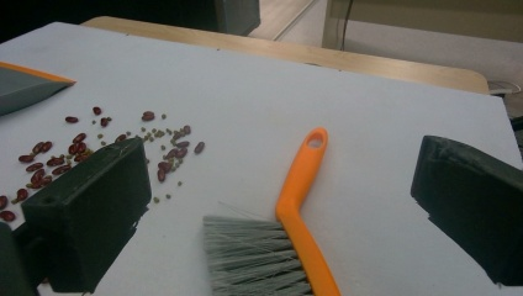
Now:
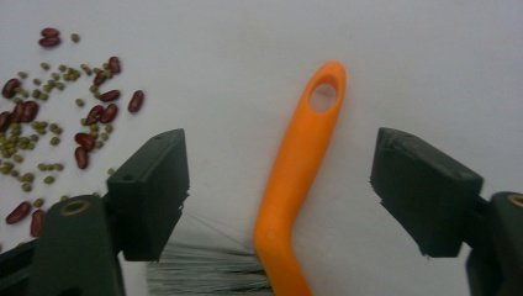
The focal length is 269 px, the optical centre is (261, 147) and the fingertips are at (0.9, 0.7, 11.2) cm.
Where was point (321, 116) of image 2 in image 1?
[315, 150]
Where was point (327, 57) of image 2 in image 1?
[316, 125]
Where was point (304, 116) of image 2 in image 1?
[304, 151]
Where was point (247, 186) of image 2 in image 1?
[269, 192]
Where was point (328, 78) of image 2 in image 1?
[317, 134]
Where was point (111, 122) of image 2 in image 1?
[182, 158]
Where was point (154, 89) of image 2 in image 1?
[211, 142]
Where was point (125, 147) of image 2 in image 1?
[189, 171]
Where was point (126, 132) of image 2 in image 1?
[191, 163]
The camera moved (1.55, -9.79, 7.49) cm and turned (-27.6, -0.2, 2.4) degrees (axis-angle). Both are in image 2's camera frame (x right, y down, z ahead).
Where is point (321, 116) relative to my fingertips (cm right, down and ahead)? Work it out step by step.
Match in image 1: (315, 150)
Lens distortion: small
With the camera's turn undone = (315, 150) rotated by (27.6, 0.2, -2.4) degrees = (320, 7)
Disparity in y = 7 − 116 = -109 px
Pixels from centre = 7 − 147 = -140 px
Depth = (focal length × move down − pixels from centre × move ahead) / disparity = (269 × (-9.79) − (-140) × 7.49) / (-109) = (-2633.51 − (-1048.6)) / (-109) = -1584.91 / (-109) = 14.5 cm
Right of the camera = (x − centre x) × depth / focal length = (321 − 261) × 14.5 / 269 = 3.2 cm
Down from the camera = (y − centre y) × depth / focal length = (116 − 147) × 14.5 / 269 = -1.7 cm
From the fingertips = (right, down, depth) − fingertips = (3.2, -1.7, 14.5) − (0.9, 0.7, 11.2) = (2.3, -2.4, 3.3) cm
Would the fingertips close on that exact spot? no
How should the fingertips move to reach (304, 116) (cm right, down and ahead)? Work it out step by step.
Match in image 1: (304, 151)
Lens distortion: small
With the camera's turn undone = (304, 151) rotated by (27.6, 0.2, -2.4) degrees = (307, 9)
Disparity in y = 9 − 116 = -107 px
Pixels from centre = 9 − 147 = -138 px
Depth = (focal length × move down − pixels from centre × move ahead) / disparity = (269 × (-9.79) − (-138) × 7.49) / (-107) = (-2633.51 − (-1033.62)) / (-107) = -1599.89 / (-107) = 15.0 cm
Right of the camera = (x − centre x) × depth / focal length = (304 − 261) × 15.0 / 269 = 2.4 cm
Down from the camera = (y − centre y) × depth / focal length = (116 − 147) × 15.0 / 269 = -1.7 cm
From the fingertips = (right, down, depth) − fingertips = (2.4, -1.7, 15.0) − (0.9, 0.7, 11.2) = (1.5, -2.4, 3.8) cm
Would the fingertips close on that exact spot? no
